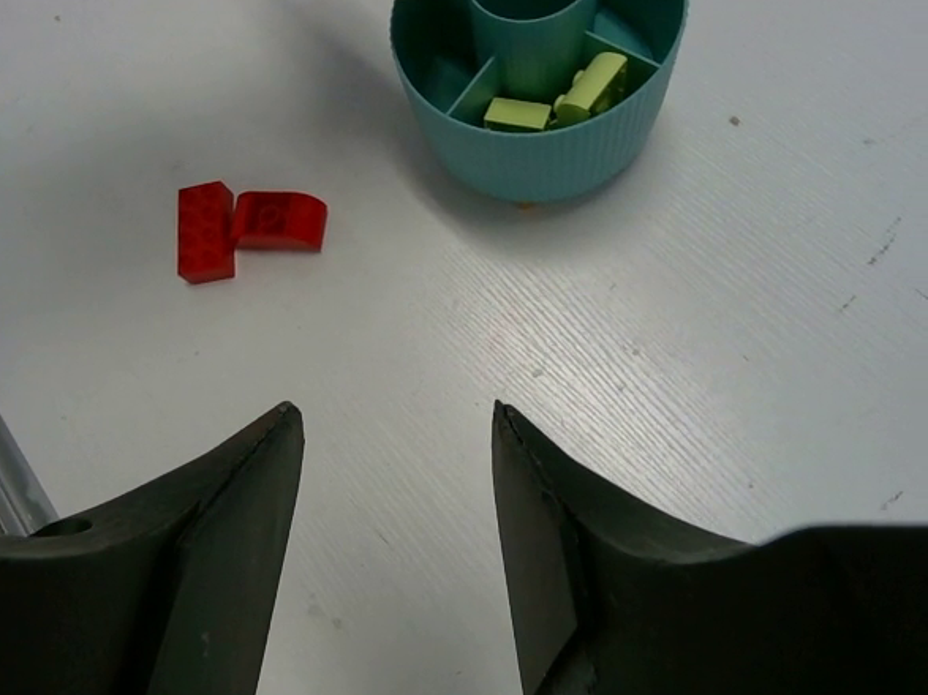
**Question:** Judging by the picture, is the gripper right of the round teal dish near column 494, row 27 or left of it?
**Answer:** left

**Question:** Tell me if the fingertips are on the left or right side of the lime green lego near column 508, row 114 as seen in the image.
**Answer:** left

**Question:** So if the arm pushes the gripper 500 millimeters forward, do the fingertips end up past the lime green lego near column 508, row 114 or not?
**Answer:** yes

